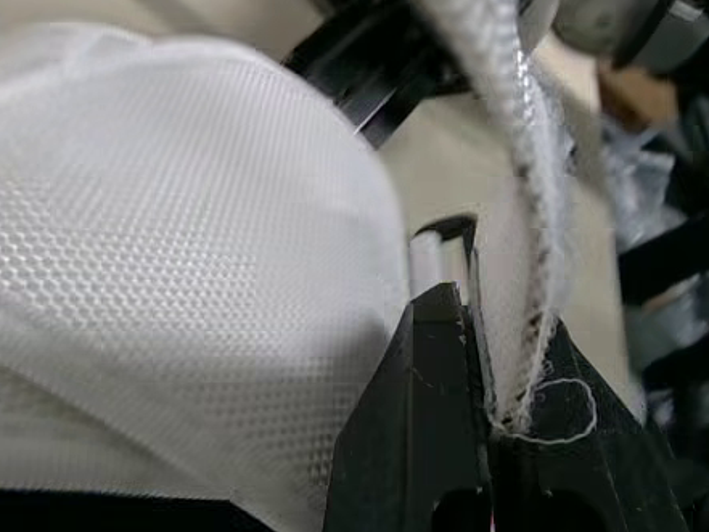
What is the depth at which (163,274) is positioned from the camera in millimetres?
82

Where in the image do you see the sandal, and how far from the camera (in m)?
[137,222], 0.086 m

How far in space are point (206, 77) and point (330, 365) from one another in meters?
0.061

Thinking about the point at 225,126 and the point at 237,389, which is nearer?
the point at 237,389

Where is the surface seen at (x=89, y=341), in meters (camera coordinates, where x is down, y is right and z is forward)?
(0.008, -0.029, 0.072)

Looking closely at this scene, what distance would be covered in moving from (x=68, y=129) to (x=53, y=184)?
1.2 centimetres

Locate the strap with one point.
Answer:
(516, 110)

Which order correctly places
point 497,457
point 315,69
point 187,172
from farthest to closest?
point 315,69 → point 187,172 → point 497,457

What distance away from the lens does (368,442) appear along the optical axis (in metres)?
0.062

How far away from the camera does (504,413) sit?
0.062 metres

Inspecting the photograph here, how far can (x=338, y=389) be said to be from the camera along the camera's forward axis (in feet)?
0.279

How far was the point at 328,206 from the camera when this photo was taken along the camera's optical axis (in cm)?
11.5

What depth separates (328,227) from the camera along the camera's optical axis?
0.364 feet

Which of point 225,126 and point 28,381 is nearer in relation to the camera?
point 28,381

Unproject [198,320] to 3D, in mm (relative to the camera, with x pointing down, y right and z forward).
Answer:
(7, -19, 81)

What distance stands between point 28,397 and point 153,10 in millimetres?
177

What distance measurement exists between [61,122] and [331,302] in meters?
0.046

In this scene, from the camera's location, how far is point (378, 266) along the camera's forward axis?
4.58 inches

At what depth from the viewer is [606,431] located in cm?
6.0
